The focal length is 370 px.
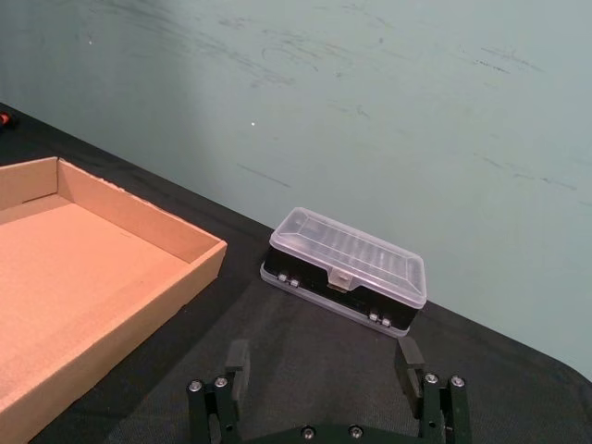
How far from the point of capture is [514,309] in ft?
2.122

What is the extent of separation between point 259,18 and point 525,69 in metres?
0.430

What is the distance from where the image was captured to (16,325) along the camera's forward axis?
0.760ft

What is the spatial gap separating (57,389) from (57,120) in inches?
34.67

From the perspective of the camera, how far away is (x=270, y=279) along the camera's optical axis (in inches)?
13.92

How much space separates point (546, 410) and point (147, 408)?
0.338 meters

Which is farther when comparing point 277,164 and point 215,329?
point 277,164

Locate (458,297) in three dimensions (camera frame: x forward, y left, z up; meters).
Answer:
(0.678, -0.305, -0.140)

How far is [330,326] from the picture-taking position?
33.0cm

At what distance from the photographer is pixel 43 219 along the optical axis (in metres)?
0.330

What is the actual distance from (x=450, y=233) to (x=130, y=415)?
0.576 metres

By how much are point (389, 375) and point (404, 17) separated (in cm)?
51.7

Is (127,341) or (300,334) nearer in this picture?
(127,341)

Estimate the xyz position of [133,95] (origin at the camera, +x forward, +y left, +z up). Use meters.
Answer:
(0.766, 0.342, 0.269)

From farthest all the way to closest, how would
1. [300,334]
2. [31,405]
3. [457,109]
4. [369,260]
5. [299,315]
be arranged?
[457,109], [369,260], [299,315], [300,334], [31,405]

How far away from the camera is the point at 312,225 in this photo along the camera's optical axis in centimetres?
38.4

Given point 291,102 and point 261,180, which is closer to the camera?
point 291,102

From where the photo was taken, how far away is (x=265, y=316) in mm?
315

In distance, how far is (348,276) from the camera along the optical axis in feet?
1.083

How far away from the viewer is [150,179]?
0.460 metres

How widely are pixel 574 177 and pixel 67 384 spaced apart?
667 mm

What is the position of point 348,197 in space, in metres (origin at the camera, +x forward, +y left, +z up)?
(0.684, -0.099, 0.047)

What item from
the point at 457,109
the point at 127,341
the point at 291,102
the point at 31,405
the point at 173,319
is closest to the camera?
the point at 31,405
